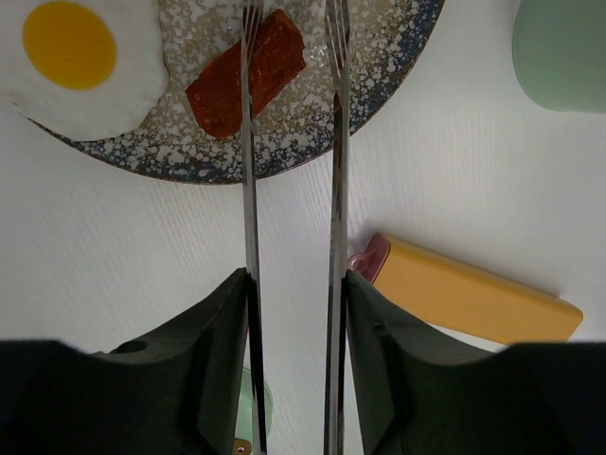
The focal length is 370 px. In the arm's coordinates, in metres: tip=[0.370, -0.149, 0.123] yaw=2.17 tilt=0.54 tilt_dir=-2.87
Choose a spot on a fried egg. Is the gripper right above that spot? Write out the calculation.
Fried egg: at (82, 71)
Where the gripper would land: (271, 202)
Error right in the image: about -0.097 m
Error up in the image: about 0.078 m
Image right, in the arm's axes = (cos(yaw), sin(yaw)) = (cos(2.17), sin(2.17)) = (-0.564, 0.826)
Image up, in the arm's axes = (-sin(yaw), cos(yaw)) = (-0.826, -0.564)
Move = error right * image right + error up * image up = -0.097 * (-0.564, 0.826) + 0.078 * (-0.826, -0.564) = (-0.010, -0.124) m
Goal = tip + move = (0.370, -0.149) + (-0.010, -0.124) = (0.360, -0.273) m
Distance to move = sqrt((-0.010)^2 + (-0.124)^2) = 0.124 m
Lined up (within 0.02 m)? 0.124 >= 0.02, so no
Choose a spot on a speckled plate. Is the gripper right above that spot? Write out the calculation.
Speckled plate: at (169, 149)
Where the gripper would land: (271, 202)
Error right in the image: about -0.060 m
Error up in the image: about 0.038 m
Image right, in the arm's axes = (cos(yaw), sin(yaw)) = (cos(2.17), sin(2.17)) = (-0.564, 0.826)
Image up, in the arm's axes = (-sin(yaw), cos(yaw)) = (-0.826, -0.564)
Move = error right * image right + error up * image up = -0.060 * (-0.564, 0.826) + 0.038 * (-0.826, -0.564) = (0.002, -0.071) m
Goal = tip + move = (0.370, -0.149) + (0.002, -0.071) = (0.372, -0.220) m
Distance to move = sqrt(0.002^2 + (-0.071)^2) = 0.071 m
Lined up (within 0.02 m)? 0.071 >= 0.02, so no
